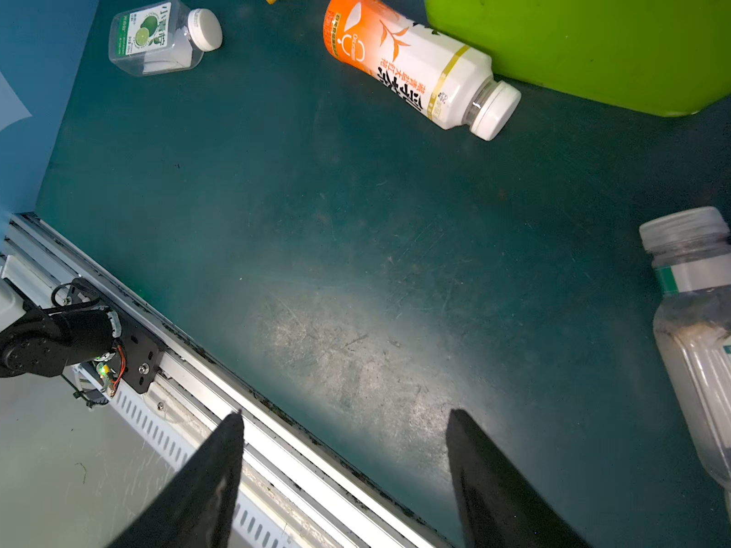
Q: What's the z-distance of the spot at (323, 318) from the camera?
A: about 33.1 cm
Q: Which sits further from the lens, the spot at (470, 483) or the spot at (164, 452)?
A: the spot at (164, 452)
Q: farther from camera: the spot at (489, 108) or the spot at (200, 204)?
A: the spot at (200, 204)
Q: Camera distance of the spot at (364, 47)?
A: about 26.7 cm
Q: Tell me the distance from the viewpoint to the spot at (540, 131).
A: about 27.6 cm
